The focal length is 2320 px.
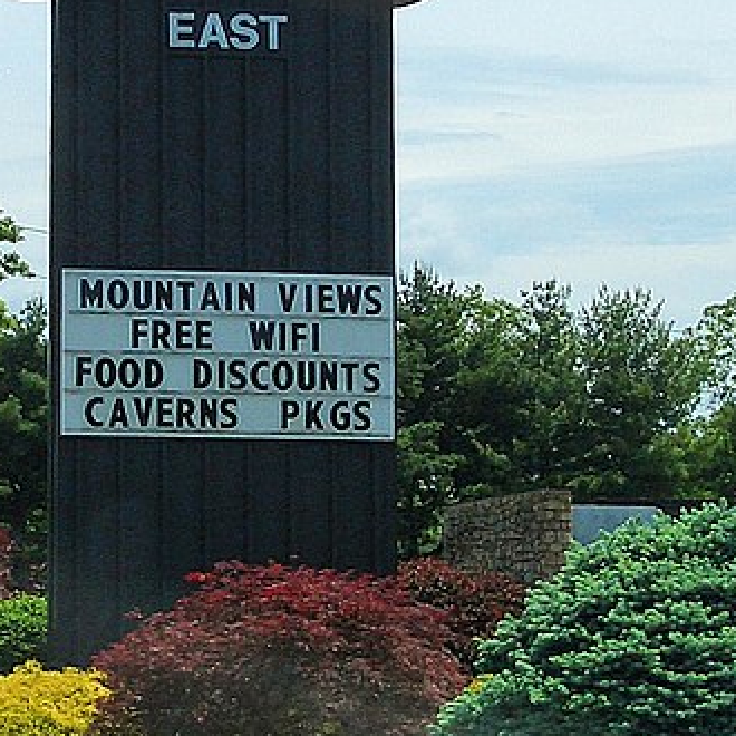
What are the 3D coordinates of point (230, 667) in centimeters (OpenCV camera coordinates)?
(-79, 174, 1352)

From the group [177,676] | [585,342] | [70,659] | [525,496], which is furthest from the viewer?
[585,342]

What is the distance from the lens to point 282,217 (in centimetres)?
1788

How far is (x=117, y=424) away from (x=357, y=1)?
386cm

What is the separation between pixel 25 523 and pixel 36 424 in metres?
1.93

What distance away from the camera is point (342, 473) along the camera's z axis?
17811 millimetres

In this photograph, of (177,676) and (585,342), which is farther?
(585,342)

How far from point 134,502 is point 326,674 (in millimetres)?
4239

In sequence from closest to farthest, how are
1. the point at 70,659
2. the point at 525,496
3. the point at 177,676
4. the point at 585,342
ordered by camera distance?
the point at 177,676 < the point at 70,659 < the point at 525,496 < the point at 585,342

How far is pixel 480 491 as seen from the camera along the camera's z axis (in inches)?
1810

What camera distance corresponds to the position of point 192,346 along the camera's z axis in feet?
57.5

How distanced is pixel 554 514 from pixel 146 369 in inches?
328

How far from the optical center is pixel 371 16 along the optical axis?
1824 cm

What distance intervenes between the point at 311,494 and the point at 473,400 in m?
29.4

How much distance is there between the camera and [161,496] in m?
17.5

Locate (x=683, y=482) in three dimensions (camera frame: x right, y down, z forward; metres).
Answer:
(6.83, 2.49, 50.10)

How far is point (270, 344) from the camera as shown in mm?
17678

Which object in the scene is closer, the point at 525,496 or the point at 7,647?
the point at 7,647

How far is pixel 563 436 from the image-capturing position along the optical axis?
49.0m

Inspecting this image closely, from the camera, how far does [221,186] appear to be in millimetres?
17831

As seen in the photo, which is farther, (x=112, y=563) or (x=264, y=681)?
(x=112, y=563)

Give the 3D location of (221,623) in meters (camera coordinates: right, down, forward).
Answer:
(-0.87, 1.53, 13.96)

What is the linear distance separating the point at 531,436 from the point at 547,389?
1.59 meters
